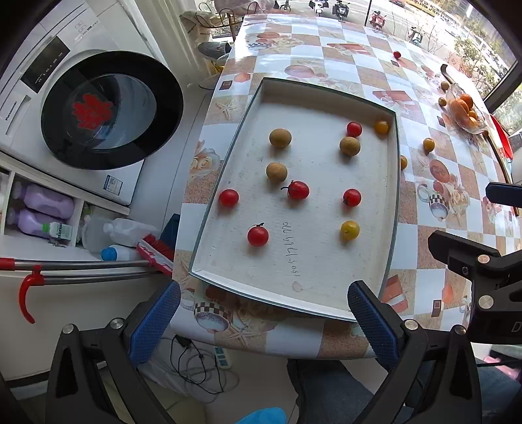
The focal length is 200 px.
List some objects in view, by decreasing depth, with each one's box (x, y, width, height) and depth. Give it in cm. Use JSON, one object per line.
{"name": "white plastic bottle", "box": [103, 218, 57, 29], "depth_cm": 63.9}
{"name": "white plastic bottle", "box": [101, 245, 41, 16], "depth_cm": 59.5}
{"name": "red cherry tomato", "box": [346, 121, 16, 16], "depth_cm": 23.4}
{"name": "white shallow tray", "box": [190, 78, 209, 243], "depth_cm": 23.4}
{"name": "brown round fruit", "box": [269, 128, 23, 20], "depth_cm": 23.2}
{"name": "red cherry tomato", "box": [219, 189, 20, 18], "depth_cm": 23.0}
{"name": "brown round fruit", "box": [339, 137, 22, 19], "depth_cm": 22.3}
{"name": "brown round fruit", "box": [266, 162, 21, 21], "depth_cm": 22.3}
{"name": "red cherry tomato", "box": [281, 180, 28, 20], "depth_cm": 22.0}
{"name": "red cherry tomato", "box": [247, 223, 22, 24], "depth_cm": 21.5}
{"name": "red cherry tomato", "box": [343, 189, 18, 18], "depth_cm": 21.3}

